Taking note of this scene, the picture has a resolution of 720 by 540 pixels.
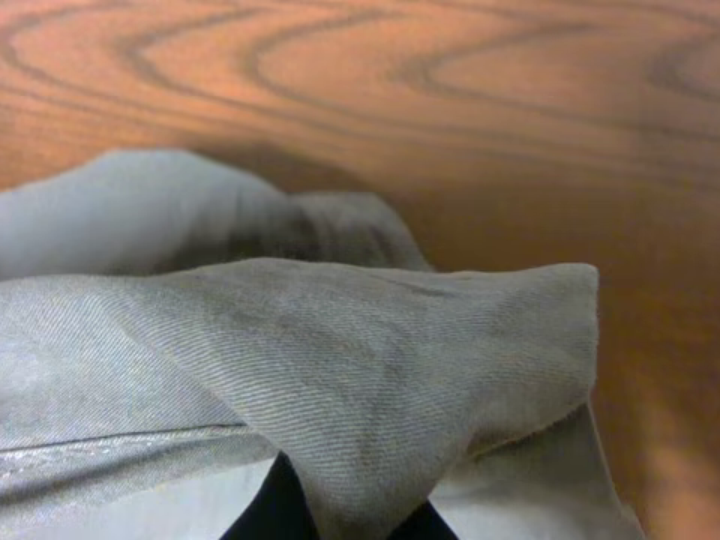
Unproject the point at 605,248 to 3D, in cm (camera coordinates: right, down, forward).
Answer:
(12.0, -1.1, 24.3)

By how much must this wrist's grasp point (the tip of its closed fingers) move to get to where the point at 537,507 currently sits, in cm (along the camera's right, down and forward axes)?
(7.8, 6.5, 11.0)

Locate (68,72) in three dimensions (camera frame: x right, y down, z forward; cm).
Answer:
(-20.3, -13.7, 32.8)

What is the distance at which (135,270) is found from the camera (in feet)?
0.871

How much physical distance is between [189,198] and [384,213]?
113mm

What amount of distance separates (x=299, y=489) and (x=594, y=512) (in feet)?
0.631

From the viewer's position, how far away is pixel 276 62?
0.991 ft

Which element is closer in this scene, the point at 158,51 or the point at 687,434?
the point at 687,434

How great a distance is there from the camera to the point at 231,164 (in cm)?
28.8

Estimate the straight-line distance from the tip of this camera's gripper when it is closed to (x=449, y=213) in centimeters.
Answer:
18.4

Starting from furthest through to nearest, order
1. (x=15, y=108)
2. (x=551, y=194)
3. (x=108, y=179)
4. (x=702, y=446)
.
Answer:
1. (x=15, y=108)
2. (x=108, y=179)
3. (x=551, y=194)
4. (x=702, y=446)

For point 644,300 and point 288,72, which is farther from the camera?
point 288,72

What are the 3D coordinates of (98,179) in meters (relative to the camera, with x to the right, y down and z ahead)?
(-0.160, -0.056, 0.291)

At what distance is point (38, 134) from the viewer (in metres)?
0.318

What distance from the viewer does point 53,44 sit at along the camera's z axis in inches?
13.27

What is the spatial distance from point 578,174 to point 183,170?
0.220 meters

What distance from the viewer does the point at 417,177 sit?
267mm

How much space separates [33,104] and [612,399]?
39.5 cm

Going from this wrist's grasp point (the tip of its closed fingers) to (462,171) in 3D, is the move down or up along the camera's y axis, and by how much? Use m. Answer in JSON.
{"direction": "up", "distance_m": 0.088}

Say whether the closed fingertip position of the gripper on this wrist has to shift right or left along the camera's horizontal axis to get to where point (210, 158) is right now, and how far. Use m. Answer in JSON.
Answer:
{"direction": "left", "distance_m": 0.087}

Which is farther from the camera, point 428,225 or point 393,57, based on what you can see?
point 393,57

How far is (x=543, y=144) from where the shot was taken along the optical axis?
0.859 feet

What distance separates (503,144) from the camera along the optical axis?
265mm

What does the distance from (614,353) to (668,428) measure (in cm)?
3.8

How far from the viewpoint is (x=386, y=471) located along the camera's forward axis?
71 millimetres

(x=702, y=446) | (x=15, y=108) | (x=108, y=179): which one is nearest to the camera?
(x=702, y=446)

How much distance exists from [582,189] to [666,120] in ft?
0.189
